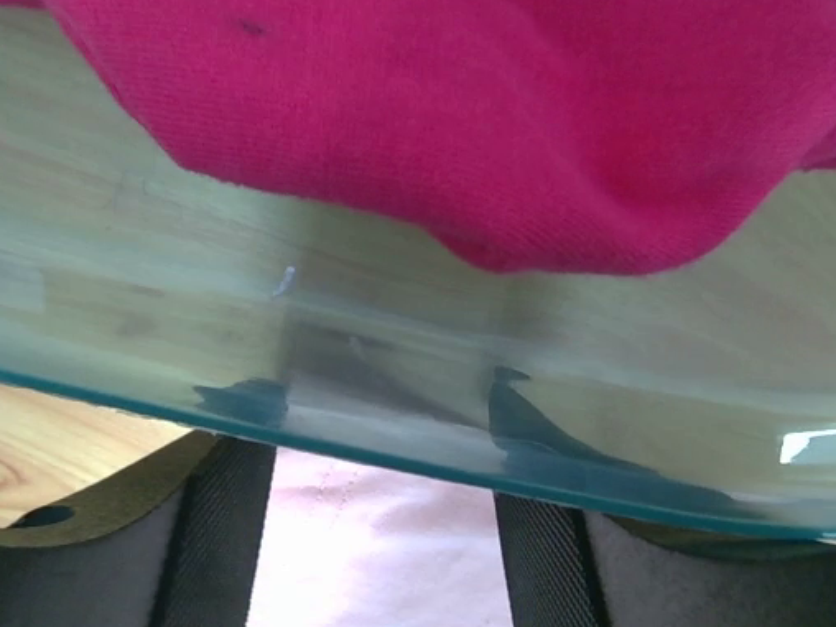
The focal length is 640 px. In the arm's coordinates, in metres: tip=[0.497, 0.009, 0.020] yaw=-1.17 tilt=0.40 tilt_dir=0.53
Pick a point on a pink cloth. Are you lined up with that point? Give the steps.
Pink cloth: pixel (344, 61)
Spot straight below the gripper: (382, 392)
Gap right in the image ≈ -0.002 m
Gap up in the image ≈ 0.078 m
Image right, in the arm's axes = (cos(yaw), sin(yaw)) = (cos(-1.17), sin(-1.17)) = (0.390, -0.921)
Image up, in the arm's axes = (-sin(yaw), cos(yaw)) = (0.921, 0.390)
Move = gap right · image right + gap up · image up = -0.002 · (0.390, -0.921) + 0.078 · (0.921, 0.390) = (0.071, 0.032) m
Target = tip + move = (0.497, 0.009) + (0.071, 0.032) = (0.568, 0.041) m
Distance to move = √(0.071² + 0.032²) = 0.078 m
Lined up (within 0.02 m)? 0.078 ≥ 0.02, so no
